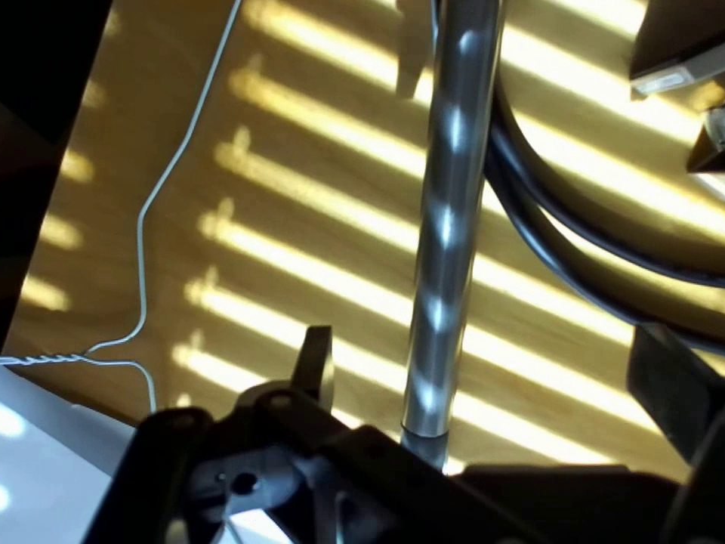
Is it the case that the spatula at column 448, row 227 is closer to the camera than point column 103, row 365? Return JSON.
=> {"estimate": true}
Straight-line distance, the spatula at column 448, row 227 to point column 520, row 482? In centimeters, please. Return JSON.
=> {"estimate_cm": 11.5}
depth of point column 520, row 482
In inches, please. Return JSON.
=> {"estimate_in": 3.6}
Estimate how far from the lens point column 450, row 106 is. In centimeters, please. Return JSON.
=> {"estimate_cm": 19.1}
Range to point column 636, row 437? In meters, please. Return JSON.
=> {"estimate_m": 0.235}
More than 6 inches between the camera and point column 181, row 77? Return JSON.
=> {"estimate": true}
